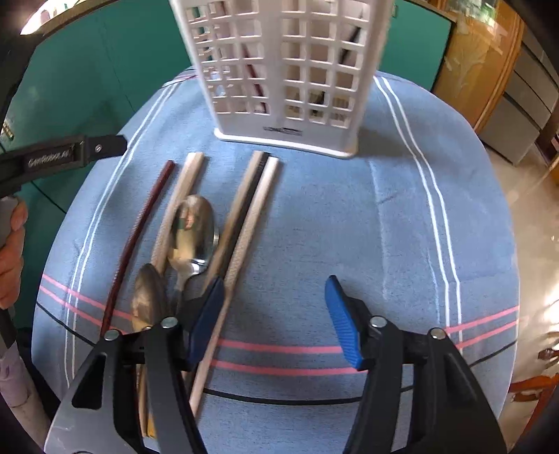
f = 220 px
(1) Okay, how far behind point 190,258 does point 404,205 sit (millimeters)? Answer in a sentence.
Solution: Behind point 190,258, at a greater camera distance, sits point 404,205, by 29 mm.
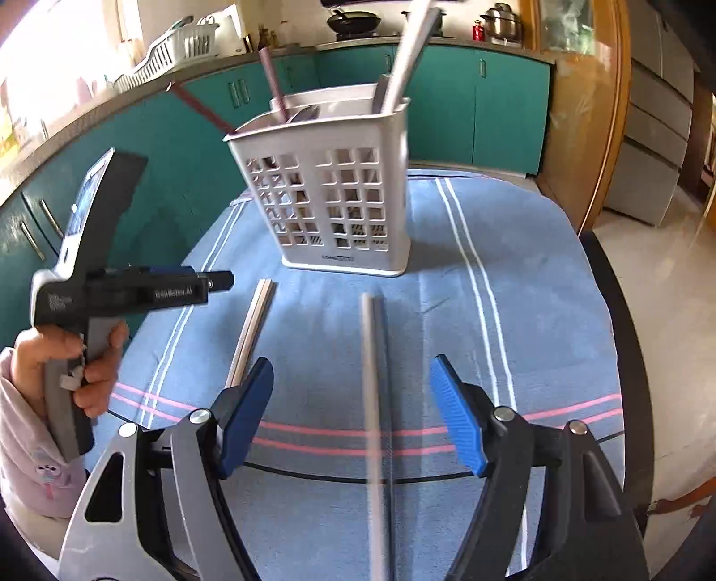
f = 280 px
(2) Okay, how far behind point 246,490 does point 334,53 sit (millimeters)? Answer in a sentence.
Solution: Behind point 246,490, at a greater camera distance, sits point 334,53, by 910 mm.
